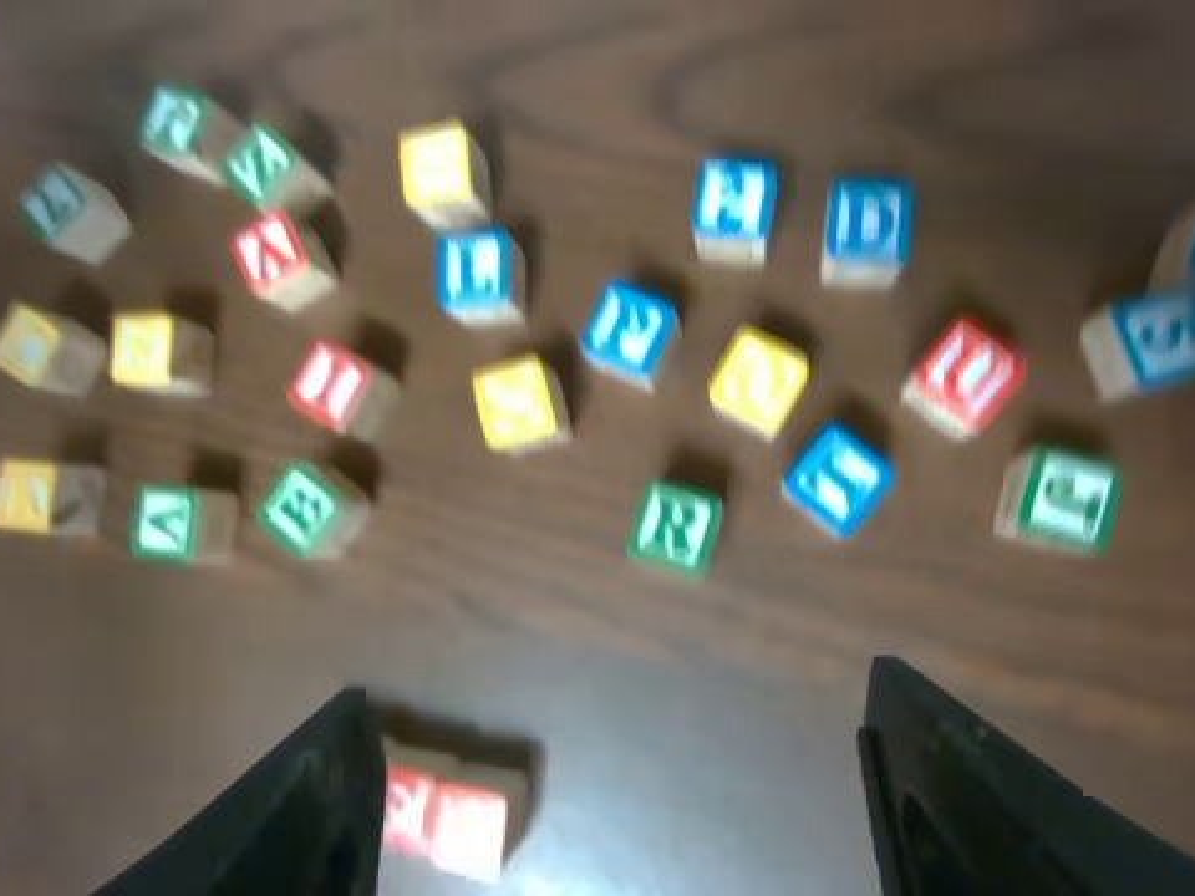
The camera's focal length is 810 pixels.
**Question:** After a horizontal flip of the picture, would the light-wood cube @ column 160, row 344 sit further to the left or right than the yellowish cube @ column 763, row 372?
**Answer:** right

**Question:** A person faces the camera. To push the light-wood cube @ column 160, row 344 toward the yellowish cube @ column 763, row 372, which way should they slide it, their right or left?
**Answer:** left

